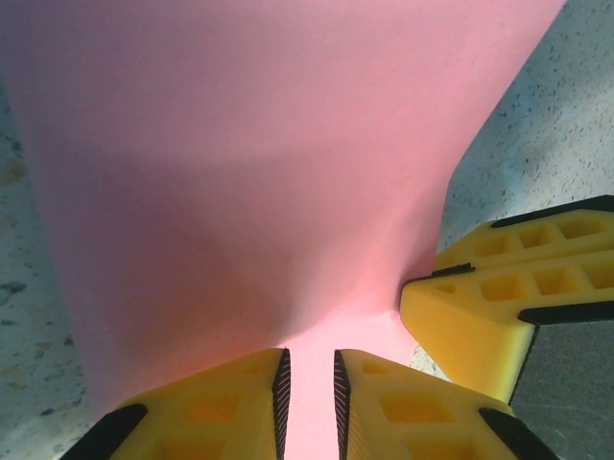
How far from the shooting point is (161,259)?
0.254 feet

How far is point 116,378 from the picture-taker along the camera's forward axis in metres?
0.082

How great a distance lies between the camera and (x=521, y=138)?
166mm

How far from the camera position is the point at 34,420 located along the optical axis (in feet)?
0.248

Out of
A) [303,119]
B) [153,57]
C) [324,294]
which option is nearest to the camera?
[153,57]

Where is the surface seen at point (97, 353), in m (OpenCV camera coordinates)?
(-0.044, 0.026, 0.078)

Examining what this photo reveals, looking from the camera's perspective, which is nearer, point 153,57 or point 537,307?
point 153,57

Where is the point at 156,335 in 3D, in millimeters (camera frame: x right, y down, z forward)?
(-33, 24, 83)

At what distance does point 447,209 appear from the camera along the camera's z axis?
0.478 ft

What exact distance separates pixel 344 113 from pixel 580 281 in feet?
0.232

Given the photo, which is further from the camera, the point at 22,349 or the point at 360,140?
the point at 360,140

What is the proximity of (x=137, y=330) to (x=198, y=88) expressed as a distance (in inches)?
2.03

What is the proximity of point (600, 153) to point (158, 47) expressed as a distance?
27.2cm

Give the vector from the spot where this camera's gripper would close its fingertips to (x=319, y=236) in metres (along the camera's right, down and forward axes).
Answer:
(0.002, -0.032, 0.008)

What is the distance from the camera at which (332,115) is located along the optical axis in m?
0.092

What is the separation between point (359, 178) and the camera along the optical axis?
10.3 centimetres

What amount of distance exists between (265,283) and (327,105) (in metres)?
0.046

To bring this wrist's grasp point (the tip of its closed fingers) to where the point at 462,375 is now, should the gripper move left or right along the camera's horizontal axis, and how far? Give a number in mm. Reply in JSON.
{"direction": "right", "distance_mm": 42}

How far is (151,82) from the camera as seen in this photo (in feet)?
0.219

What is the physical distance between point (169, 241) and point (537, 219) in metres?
0.111

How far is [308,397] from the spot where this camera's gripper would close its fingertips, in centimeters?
3.0

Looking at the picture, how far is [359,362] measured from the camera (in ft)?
0.259

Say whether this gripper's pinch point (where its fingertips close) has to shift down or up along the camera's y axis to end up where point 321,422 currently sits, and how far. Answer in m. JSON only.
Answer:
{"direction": "down", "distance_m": 0.029}

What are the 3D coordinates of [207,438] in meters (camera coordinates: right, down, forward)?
(-0.015, 0.031, 0.056)

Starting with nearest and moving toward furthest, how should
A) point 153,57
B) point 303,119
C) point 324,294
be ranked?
1. point 153,57
2. point 303,119
3. point 324,294

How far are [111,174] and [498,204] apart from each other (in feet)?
0.527
